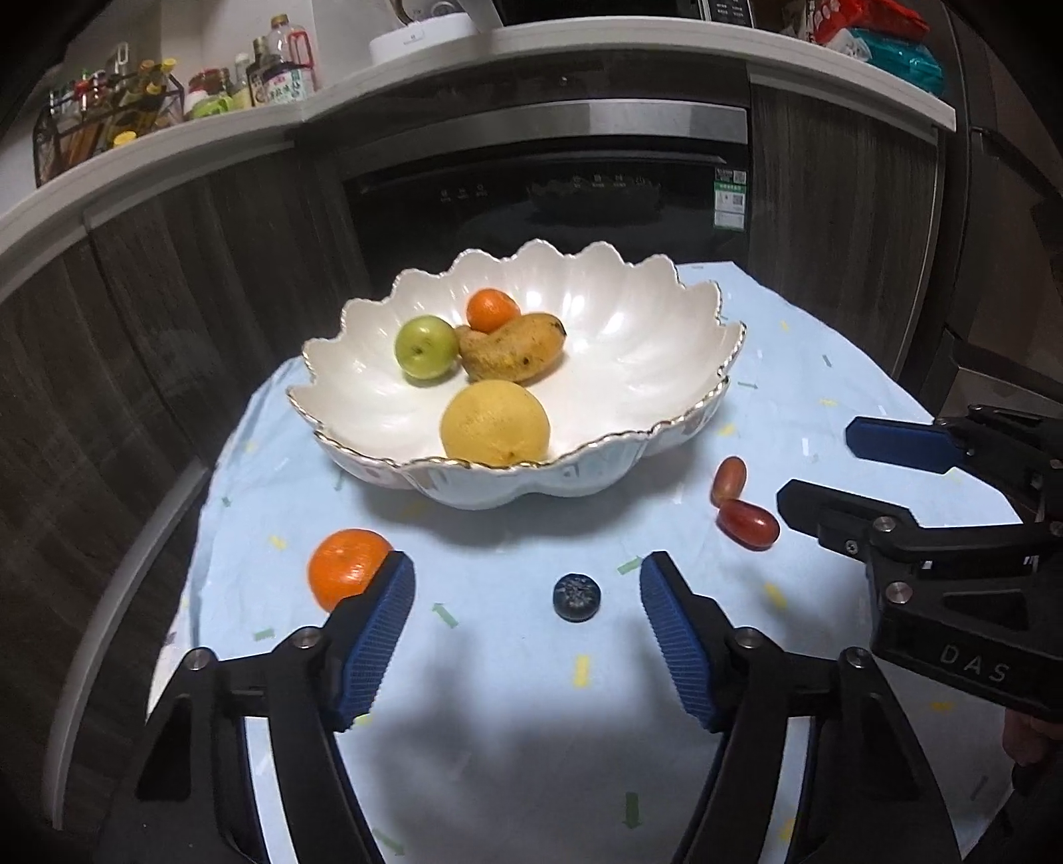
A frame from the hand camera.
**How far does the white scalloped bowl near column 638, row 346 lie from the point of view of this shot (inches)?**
In camera coordinates, the white scalloped bowl near column 638, row 346 has a depth of 11.7 inches.

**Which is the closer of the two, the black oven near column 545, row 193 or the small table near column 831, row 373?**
In the depth comparison of the black oven near column 545, row 193 and the small table near column 831, row 373, the closer one is the small table.

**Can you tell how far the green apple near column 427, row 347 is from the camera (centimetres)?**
From the viewpoint of this photo, the green apple near column 427, row 347 is 27.9 centimetres away.

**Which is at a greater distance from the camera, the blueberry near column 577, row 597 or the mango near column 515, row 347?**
Comparing the blueberry near column 577, row 597 with the mango near column 515, row 347, the object at greater depth is the mango.

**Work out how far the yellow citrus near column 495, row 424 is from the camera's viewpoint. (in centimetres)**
The depth of the yellow citrus near column 495, row 424 is 18.4 centimetres.

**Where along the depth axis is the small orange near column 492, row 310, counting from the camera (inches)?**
The small orange near column 492, row 310 appears at a camera distance of 12.1 inches.

